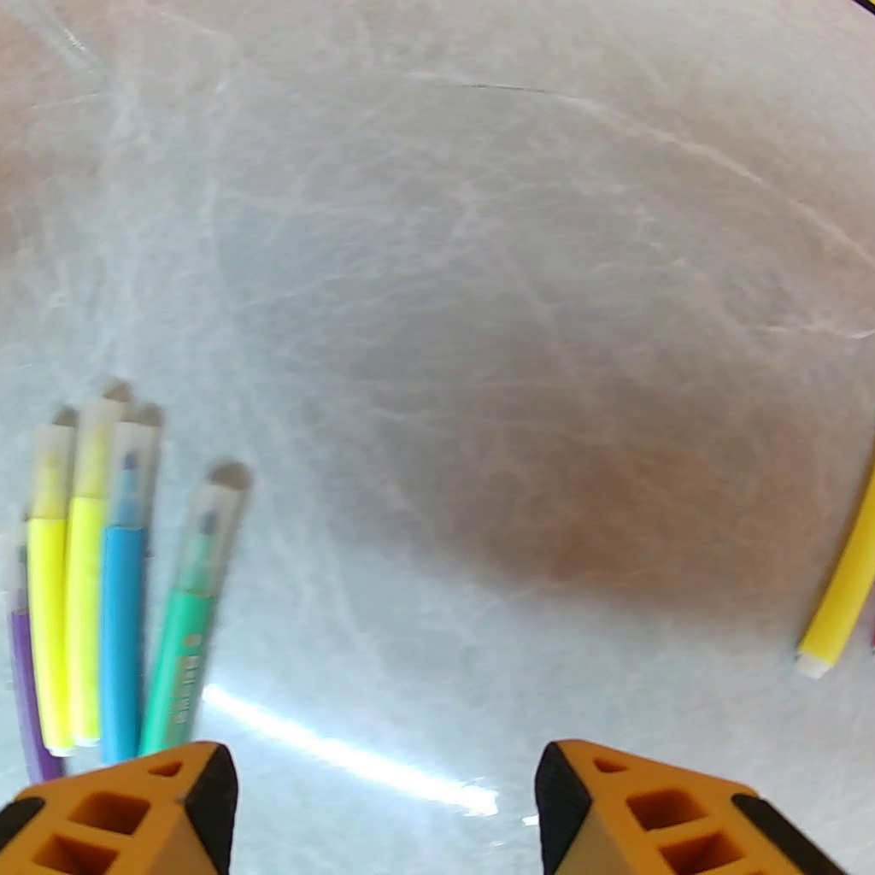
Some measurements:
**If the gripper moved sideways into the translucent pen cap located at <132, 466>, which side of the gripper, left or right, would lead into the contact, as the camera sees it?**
left

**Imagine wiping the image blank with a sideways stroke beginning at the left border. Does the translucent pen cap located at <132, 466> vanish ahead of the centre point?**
yes

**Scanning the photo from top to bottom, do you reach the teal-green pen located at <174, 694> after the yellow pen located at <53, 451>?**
yes

